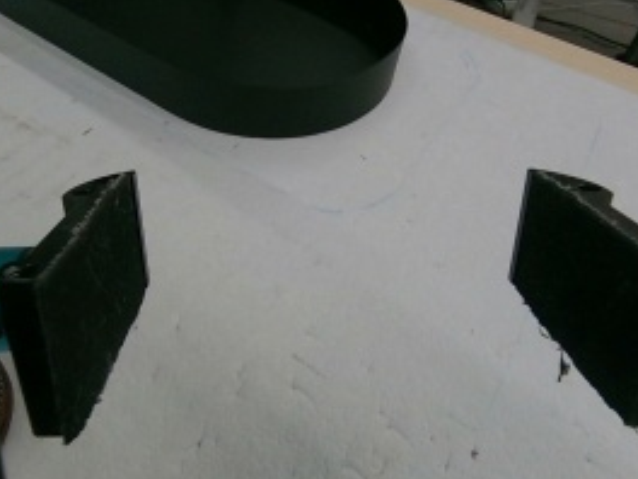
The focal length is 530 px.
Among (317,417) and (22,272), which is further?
(317,417)

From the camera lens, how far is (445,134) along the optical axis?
0.275m

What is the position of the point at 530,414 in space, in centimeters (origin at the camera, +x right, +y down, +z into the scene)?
(7.1, 5.9, 18.1)

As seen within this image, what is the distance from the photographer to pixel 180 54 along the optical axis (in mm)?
292

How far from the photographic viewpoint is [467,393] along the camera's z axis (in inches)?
7.22

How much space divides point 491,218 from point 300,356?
0.112 m

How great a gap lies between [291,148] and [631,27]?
1.980 metres

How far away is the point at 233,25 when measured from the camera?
1.046 ft

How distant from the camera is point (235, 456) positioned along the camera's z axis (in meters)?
0.159

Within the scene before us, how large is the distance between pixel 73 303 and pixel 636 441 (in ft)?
0.604

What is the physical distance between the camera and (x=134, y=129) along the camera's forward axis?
24.8 centimetres

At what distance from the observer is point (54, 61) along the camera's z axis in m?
0.275

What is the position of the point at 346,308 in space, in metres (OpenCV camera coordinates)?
(0.010, 0.026, 0.199)

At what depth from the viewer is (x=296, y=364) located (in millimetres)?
182

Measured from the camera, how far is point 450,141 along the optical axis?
272 mm

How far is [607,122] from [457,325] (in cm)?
17.7

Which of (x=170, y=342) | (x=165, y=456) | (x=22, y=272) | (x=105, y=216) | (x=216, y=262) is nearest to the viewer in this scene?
(x=22, y=272)

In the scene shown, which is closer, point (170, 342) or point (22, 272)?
point (22, 272)

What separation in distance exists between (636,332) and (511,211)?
0.551 feet

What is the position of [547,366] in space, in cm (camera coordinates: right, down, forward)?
(8.2, 4.6, 19.5)

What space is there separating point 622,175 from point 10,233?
28.5 cm

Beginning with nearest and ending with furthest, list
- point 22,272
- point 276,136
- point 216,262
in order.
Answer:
point 22,272 → point 216,262 → point 276,136

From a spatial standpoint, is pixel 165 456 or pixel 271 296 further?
pixel 271 296
